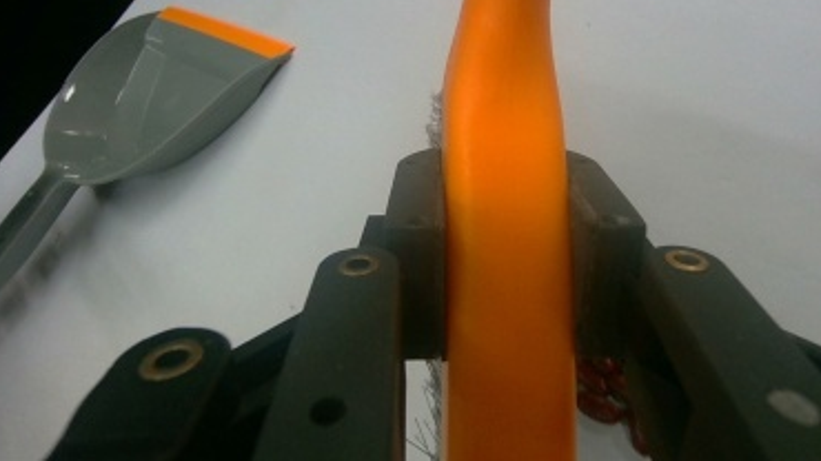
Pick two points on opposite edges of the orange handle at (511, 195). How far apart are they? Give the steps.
Physical span ≈ 2.2 cm
Endpoints: (447, 195), (566, 195)
Span in the image = 566 − 447 = 119 px
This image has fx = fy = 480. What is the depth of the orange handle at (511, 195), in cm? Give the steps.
Distance = focal length × physical span / span in the image = 480 × 2.2 / 119 = 8.9 cm
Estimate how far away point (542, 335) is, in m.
0.08
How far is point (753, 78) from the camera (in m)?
0.20
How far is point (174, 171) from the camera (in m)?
0.32
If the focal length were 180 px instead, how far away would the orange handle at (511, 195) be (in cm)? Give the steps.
Distance = focal length × physical span / span in the image = 180 × 2.2 / 119 = 3.3 cm
